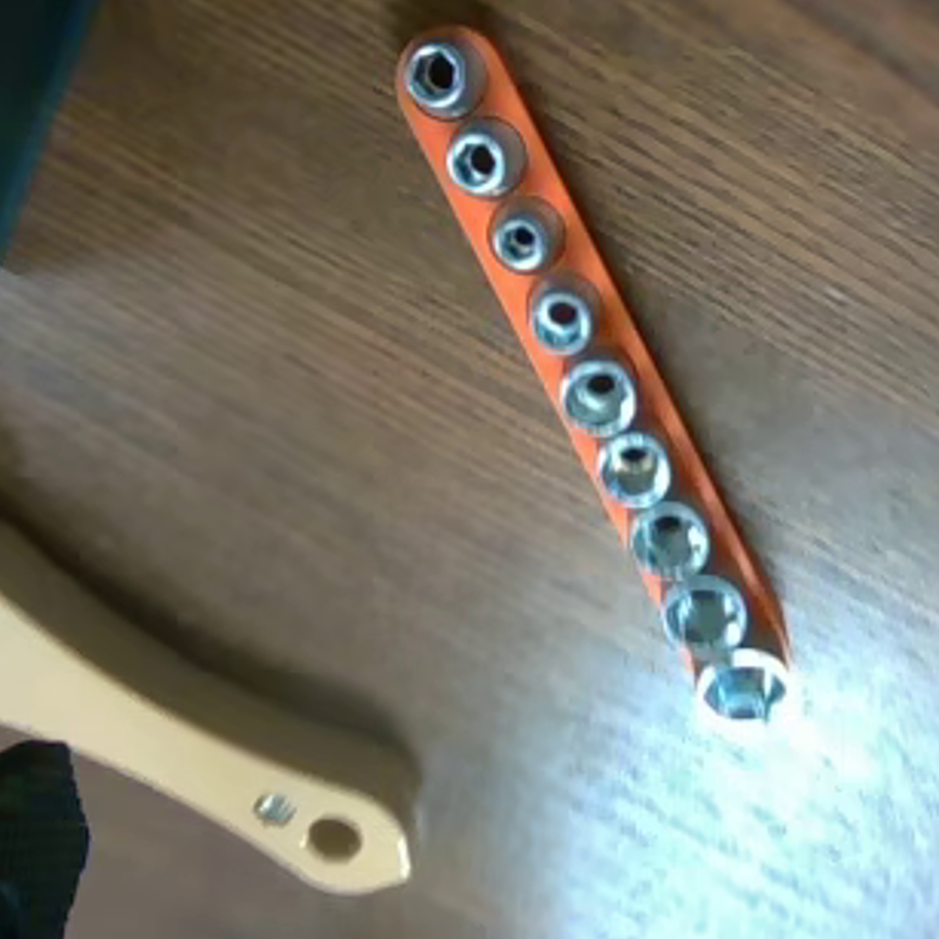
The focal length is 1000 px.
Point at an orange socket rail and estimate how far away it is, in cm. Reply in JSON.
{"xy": [463, 105], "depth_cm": 13.7}
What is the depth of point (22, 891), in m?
0.085
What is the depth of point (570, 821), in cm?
20.1
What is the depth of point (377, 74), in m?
0.154
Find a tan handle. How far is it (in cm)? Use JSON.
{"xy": [285, 778], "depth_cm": 18.2}
